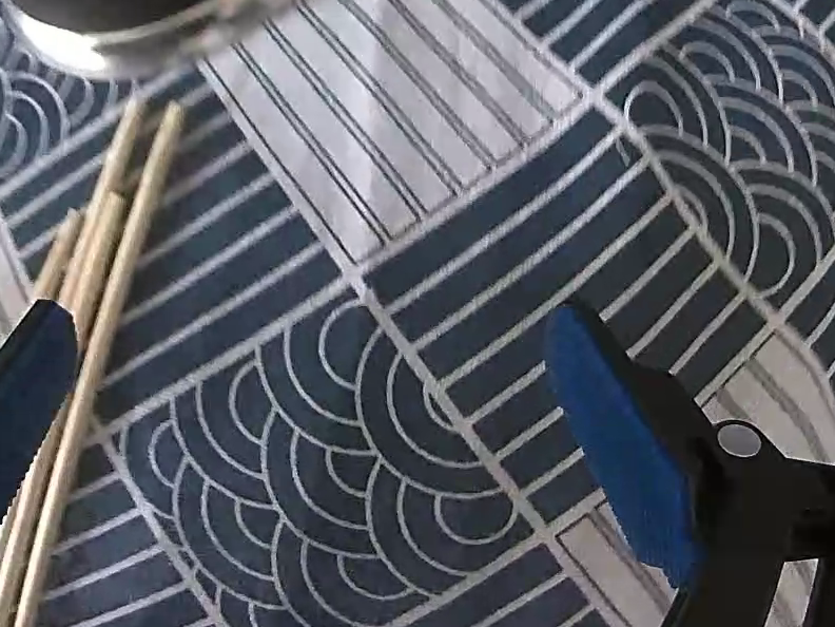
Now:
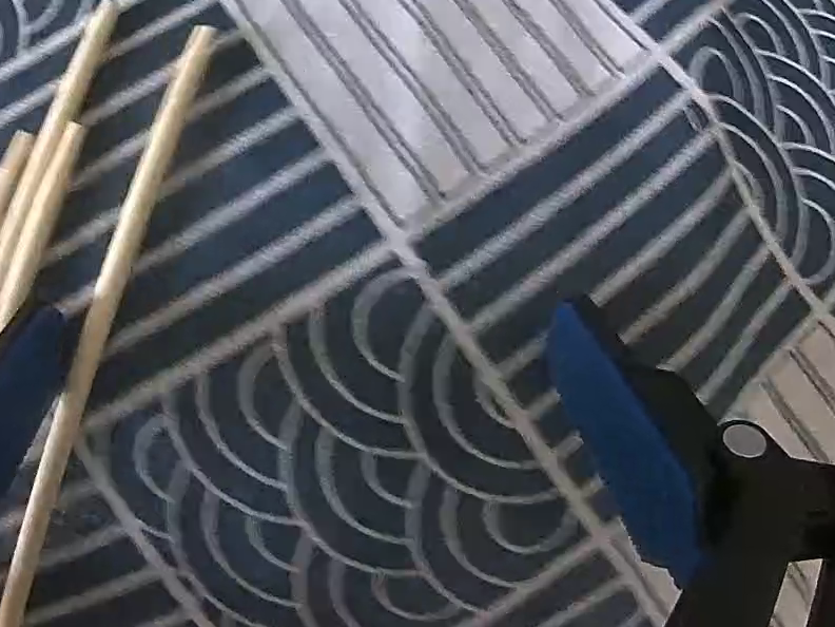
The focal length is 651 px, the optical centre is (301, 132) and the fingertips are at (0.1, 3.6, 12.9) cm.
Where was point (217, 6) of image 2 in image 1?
[212, 94]
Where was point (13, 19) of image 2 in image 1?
[56, 115]
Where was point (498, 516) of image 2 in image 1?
[449, 510]
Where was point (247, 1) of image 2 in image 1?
[233, 88]
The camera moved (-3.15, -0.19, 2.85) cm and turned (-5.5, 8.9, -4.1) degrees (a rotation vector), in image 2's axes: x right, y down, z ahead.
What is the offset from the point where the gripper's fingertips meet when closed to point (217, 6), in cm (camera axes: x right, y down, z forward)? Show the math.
Match in image 1: (212, 94)
Lens distortion: small
With the camera's turn undone = (212, 94) rotated by (5.5, -8.9, 4.1) degrees = (110, 18)
Disparity in x = 110 - 217 = -107 px
Pixels from centre = 110 - 301 = -191 px
Depth = (focal length * move right - pixels from centre * move ahead) / disparity = (651 * (-3.15) - (-191) * 2.85) / (-107) = (-2050.65 - (-544.35)) / (-107) = -1506.3 / (-107) = 14.1 cm
Right of the camera = (x - centre x) * depth / focal length = (217 - 301) * 14.1 / 651 = -1.8 cm
Down from the camera = (y - centre y) * depth / focal length = (6 - 132) * 14.1 / 651 = -2.7 cm
From the fingertips = (right, down, depth) - fingertips = (-1.8, -2.7, 14.1) - (0.1, 3.6, 12.9) = (-1.9, -6.3, 1.2) cm
Between the fingers? no
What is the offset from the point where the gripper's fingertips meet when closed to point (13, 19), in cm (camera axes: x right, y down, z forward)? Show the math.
Match in image 1: (56, 115)
Lens distortion: too large to triangulate
Depth by eye ≈ 14.0 cm
Right of the camera ≈ -6.7 cm
Down from the camera ≈ -2.6 cm
From the fingertips = (right, down, depth) - fingertips = (-6.7, -2.6, 14.0) - (0.1, 3.6, 12.9) = (-6.8, -6.2, 1.1) cm
Between the fingers? no
